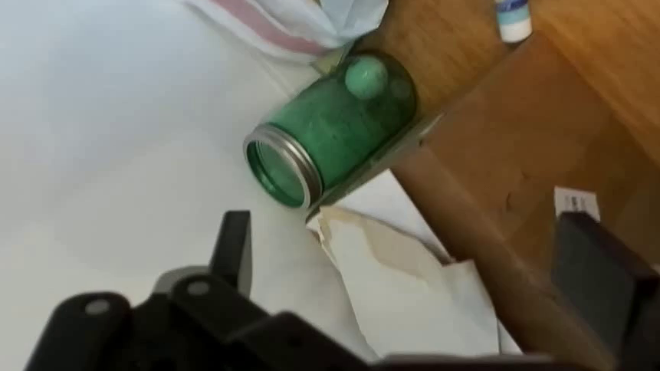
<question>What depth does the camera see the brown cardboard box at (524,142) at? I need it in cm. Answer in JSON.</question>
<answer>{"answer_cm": 38.5}</answer>
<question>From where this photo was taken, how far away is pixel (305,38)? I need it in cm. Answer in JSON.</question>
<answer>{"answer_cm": 57.0}</answer>
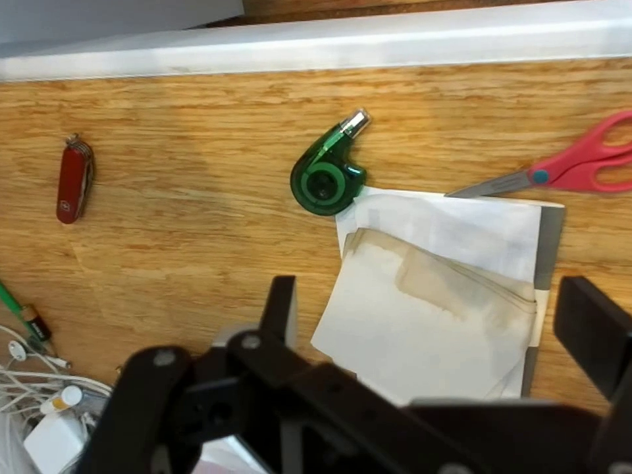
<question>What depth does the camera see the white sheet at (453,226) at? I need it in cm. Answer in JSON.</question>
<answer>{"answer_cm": 34.0}</answer>
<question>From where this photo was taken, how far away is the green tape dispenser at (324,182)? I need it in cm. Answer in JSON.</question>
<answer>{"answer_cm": 34.4}</answer>
